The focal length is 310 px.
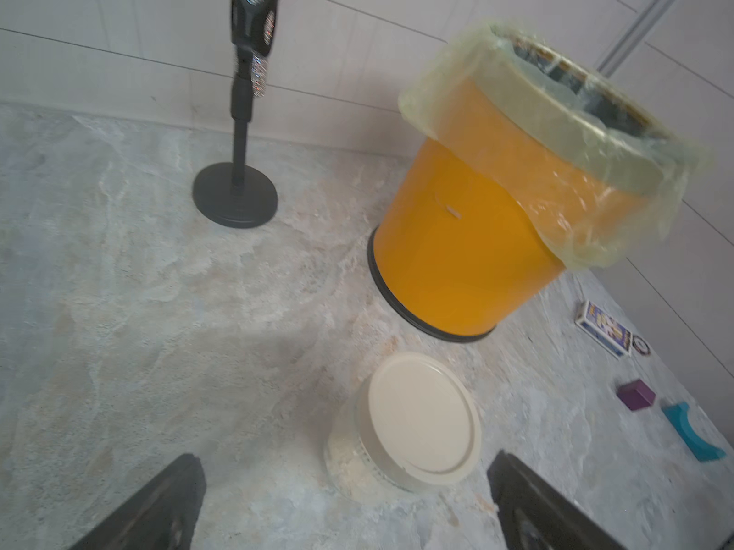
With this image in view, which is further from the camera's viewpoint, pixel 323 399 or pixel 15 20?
pixel 15 20

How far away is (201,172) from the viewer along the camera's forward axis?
0.410 metres

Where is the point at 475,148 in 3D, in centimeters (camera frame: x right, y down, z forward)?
(9.6, -10.5, 28.7)

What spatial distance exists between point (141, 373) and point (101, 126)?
13.84 inches

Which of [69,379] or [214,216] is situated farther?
[214,216]

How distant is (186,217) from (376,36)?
1.309 feet

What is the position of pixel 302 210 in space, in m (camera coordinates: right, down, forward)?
(-0.099, -0.089, 0.460)

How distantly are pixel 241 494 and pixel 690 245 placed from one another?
0.813 m

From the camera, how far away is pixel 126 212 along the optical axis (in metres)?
0.349

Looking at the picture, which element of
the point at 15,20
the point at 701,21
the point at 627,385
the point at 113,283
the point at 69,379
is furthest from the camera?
the point at 701,21

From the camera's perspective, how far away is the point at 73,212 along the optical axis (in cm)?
32.4

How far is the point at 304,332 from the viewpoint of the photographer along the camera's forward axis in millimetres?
343

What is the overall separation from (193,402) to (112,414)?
60 millimetres

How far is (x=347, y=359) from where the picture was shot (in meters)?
0.343

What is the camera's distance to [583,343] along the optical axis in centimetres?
52.2

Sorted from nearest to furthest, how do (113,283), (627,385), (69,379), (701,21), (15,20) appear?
(69,379) < (113,283) < (15,20) < (627,385) < (701,21)

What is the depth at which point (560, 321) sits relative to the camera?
20.93 inches

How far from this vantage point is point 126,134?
1.366 feet

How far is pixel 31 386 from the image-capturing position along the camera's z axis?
0.227 meters

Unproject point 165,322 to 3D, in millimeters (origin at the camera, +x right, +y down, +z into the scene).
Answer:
(-201, 45, 293)

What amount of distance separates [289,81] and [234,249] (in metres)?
0.300

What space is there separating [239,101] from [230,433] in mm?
315

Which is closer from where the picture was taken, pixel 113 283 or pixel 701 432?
pixel 113 283
